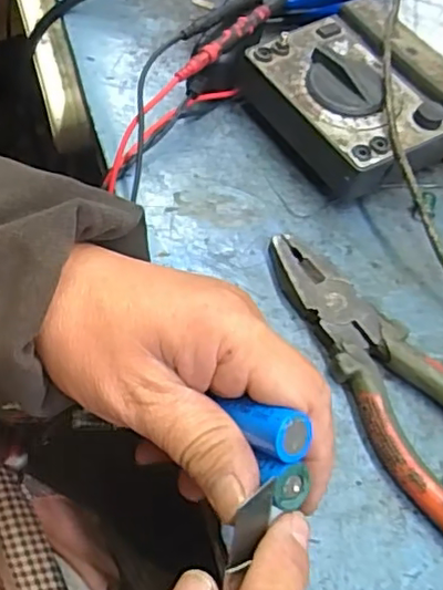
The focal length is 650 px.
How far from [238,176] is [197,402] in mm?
189

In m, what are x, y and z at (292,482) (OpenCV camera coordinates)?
(0.025, 0.067, 0.242)

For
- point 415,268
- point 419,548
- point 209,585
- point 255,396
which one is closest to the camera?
point 209,585

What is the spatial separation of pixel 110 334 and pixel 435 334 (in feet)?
0.642

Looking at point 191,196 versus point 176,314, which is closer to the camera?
point 176,314

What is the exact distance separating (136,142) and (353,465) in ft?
0.695

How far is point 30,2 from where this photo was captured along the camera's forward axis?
50.4cm

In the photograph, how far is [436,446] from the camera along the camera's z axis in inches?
12.97

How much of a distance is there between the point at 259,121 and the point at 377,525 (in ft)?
0.812

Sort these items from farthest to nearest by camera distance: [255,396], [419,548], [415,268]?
[415,268], [419,548], [255,396]

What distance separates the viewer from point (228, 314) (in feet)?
0.779

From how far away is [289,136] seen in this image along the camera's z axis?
1.285 ft

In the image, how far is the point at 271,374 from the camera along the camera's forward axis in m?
0.238

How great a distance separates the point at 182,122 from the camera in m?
0.407

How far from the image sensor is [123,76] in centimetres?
42.4

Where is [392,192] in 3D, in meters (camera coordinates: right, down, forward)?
(0.101, -0.063, 0.406)

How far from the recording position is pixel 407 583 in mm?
294

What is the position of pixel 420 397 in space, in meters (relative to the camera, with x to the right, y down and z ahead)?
(0.097, 0.050, 0.339)

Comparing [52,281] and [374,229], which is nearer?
[52,281]

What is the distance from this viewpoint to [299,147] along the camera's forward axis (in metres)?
0.388

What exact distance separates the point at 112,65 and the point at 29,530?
29.6cm

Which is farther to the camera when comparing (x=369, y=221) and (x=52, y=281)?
(x=369, y=221)

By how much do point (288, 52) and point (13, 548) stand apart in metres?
0.322
